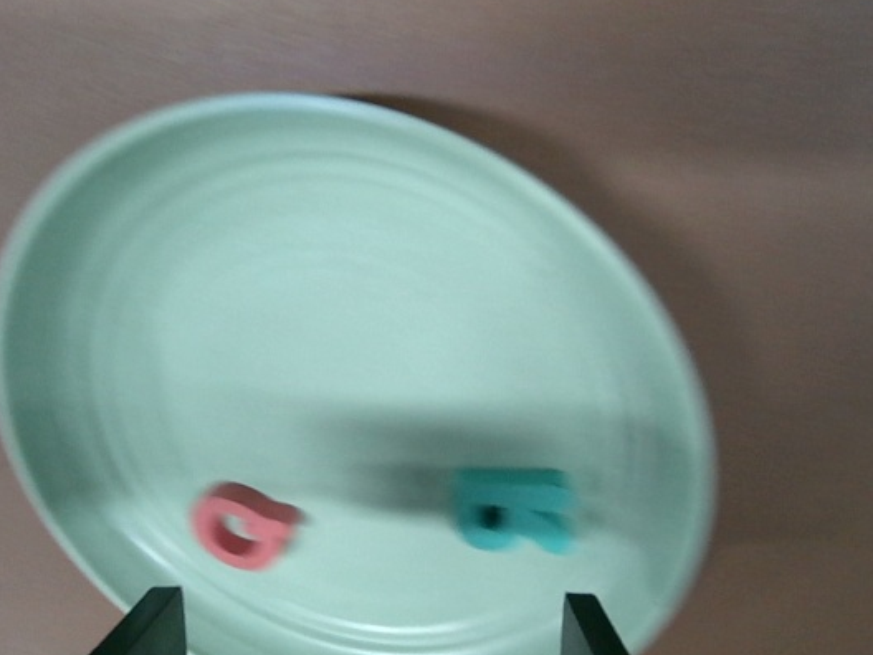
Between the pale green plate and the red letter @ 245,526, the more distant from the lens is the red letter.
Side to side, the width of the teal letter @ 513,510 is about 0.9 in.
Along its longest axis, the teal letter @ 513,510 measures 1.4 in.
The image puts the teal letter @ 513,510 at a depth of 7.2 in.
